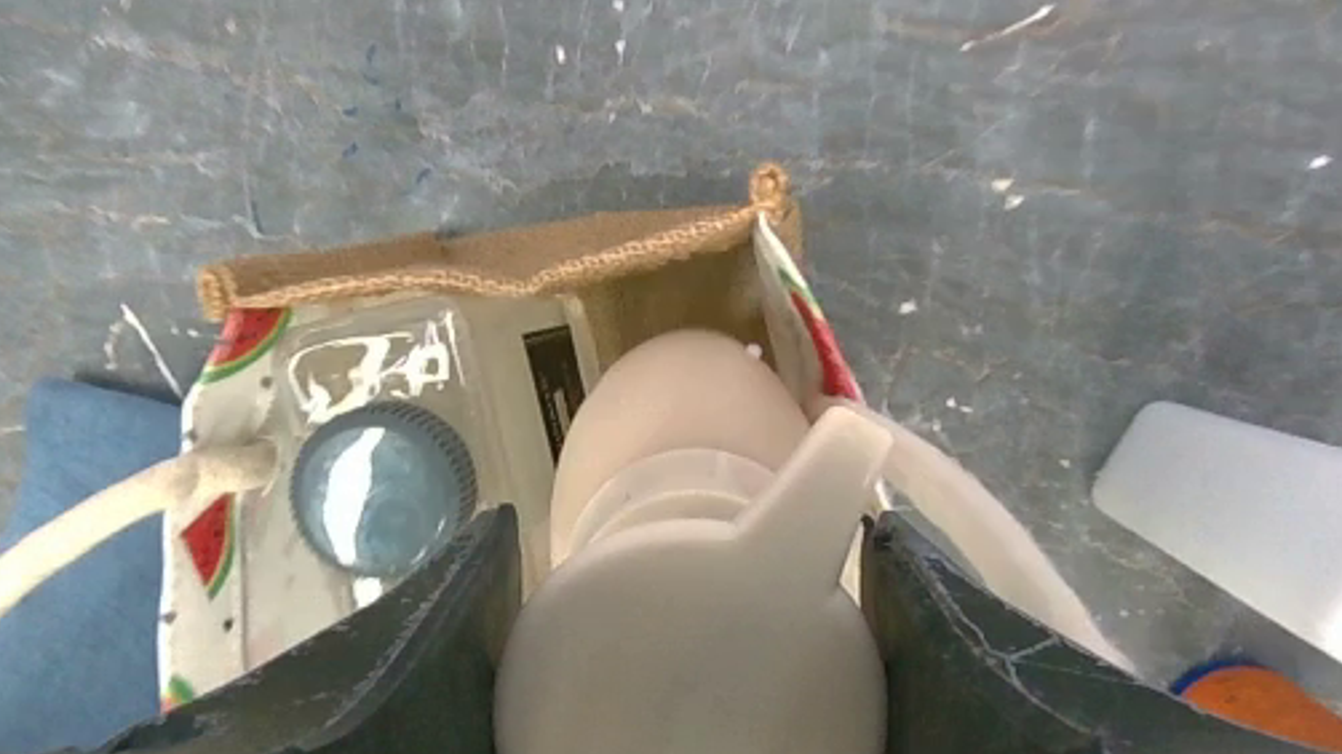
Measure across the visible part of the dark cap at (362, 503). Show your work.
Real span ≈ 3.6 cm
Edges: (316, 550), (443, 424)
Span in the image = sqrt((443 - 316)^2 + (550 - 424)^2) = 179 px
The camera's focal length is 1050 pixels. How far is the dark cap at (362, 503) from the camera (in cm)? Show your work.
Distance = focal length * real span / span in the image = 1050 * 3.6 / 179 = 21.1 cm
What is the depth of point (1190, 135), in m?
0.36
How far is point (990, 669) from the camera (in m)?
0.09
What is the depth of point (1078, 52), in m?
0.36
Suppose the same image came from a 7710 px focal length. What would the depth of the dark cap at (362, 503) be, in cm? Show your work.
Distance = focal length * real span / span in the image = 7710 * 3.6 / 179 = 155.1 cm
